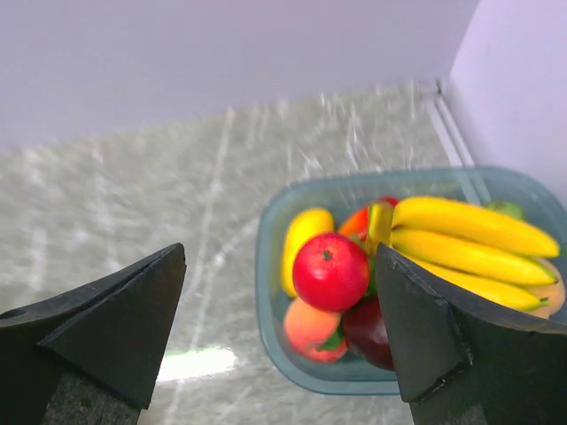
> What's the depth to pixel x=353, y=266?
33 centimetres.
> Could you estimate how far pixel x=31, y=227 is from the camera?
53 centimetres.
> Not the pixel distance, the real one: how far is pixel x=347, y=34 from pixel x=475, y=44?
20 centimetres.
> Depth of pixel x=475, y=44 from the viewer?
53 centimetres.
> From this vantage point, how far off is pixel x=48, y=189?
56 centimetres.
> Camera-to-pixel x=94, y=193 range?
55 centimetres.
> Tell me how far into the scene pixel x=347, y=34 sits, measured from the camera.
52 centimetres.
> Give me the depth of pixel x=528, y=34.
42 centimetres.
